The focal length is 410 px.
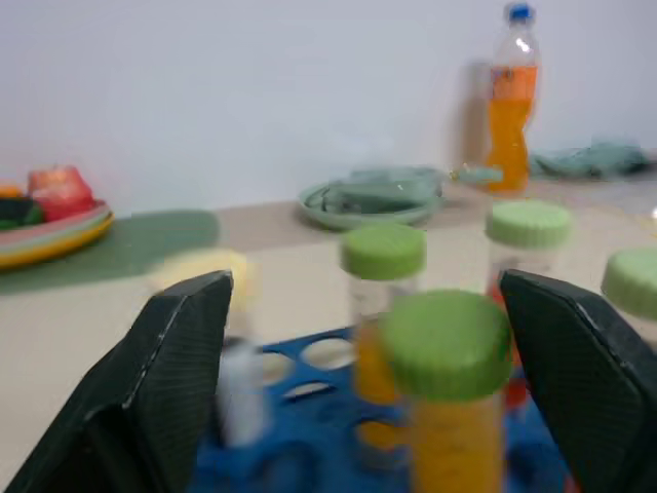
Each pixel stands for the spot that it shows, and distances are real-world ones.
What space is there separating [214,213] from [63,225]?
198 mm

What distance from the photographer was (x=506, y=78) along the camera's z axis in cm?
55.6

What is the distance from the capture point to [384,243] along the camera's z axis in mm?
155

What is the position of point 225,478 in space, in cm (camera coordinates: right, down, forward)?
(-3.9, 8.7, 15.3)

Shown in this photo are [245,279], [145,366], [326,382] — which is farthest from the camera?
[326,382]

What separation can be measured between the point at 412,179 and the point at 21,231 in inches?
17.50

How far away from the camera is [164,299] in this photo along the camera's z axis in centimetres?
7.4

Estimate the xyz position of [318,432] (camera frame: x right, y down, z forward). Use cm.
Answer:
(-0.4, 7.7, 17.0)

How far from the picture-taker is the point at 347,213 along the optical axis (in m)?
0.523

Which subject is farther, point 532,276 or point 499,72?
point 499,72

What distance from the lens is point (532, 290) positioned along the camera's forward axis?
8.3cm

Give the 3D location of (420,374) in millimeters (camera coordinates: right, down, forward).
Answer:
(22, 30, 96)

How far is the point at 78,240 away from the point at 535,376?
0.505 m

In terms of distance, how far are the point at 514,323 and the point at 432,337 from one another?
0.019 metres

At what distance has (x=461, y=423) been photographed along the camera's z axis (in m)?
0.102

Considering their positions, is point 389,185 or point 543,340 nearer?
point 543,340

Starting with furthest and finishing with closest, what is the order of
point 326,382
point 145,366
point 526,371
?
point 326,382 → point 526,371 → point 145,366

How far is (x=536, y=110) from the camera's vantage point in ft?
2.145

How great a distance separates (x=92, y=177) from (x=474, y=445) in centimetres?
60.1

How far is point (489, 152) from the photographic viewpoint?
0.615 m

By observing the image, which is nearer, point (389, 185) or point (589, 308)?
point (589, 308)

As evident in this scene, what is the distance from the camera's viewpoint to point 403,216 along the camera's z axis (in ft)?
1.607

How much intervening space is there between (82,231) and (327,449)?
1.399 ft
